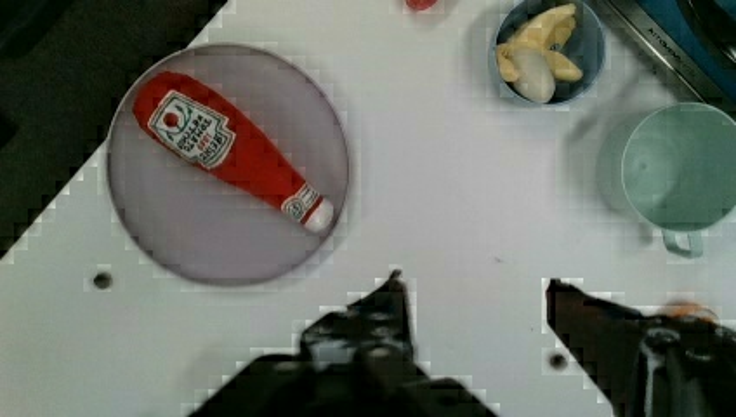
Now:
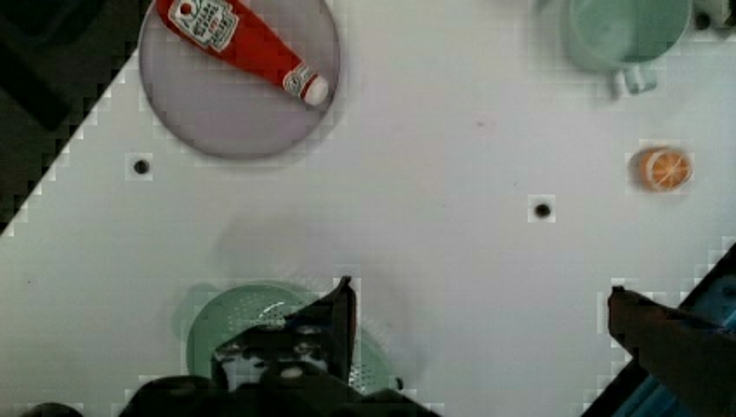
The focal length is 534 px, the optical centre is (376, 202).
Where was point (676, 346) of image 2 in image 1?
on the gripper
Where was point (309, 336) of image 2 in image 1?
on the gripper
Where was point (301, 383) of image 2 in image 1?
on the gripper
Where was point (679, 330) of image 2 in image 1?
on the gripper
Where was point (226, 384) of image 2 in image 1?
on the gripper
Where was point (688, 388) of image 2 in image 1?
on the gripper
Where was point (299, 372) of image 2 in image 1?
on the gripper
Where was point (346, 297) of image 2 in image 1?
on the gripper
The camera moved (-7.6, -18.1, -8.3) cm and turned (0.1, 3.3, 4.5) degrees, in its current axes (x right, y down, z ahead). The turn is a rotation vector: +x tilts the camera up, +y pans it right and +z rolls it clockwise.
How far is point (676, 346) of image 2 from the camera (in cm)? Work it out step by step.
Same point in image 1: it moves with the camera, so can't triangulate
Depth by eye ≈ 13.5 cm
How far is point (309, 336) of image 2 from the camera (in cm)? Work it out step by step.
Same point in image 1: it moves with the camera, so can't triangulate
Depth by eye ≈ 11.8 cm
